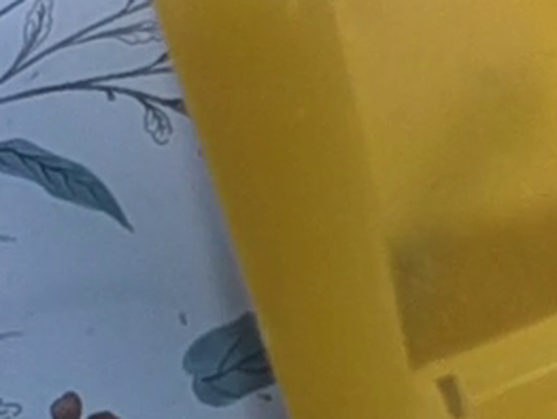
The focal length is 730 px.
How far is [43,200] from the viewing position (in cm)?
12.2

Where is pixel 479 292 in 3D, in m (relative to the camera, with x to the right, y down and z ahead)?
(0.031, 0.013, 0.109)

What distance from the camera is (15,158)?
4.95 inches

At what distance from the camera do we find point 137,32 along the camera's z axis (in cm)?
13.5

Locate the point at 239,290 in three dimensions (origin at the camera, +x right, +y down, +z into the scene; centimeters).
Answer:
(-0.6, 1.3, 11.5)

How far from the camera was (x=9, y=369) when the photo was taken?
111 mm

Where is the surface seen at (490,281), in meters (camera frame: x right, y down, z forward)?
(0.033, 0.011, 0.110)

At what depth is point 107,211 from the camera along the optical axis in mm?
121

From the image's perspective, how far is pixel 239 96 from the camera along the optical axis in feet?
0.14

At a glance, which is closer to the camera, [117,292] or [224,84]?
[224,84]

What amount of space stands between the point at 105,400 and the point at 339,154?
0.262ft

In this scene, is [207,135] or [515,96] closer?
[207,135]

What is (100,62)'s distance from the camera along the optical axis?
0.13 m

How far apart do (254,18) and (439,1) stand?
10.2 centimetres

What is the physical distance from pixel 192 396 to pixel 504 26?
0.09 meters

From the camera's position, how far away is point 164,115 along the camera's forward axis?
0.13 meters

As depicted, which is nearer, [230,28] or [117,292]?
[230,28]

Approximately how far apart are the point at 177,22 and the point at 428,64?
9.2 centimetres

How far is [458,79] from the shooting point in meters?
0.12

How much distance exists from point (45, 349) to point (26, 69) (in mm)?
55

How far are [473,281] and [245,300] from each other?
36 millimetres
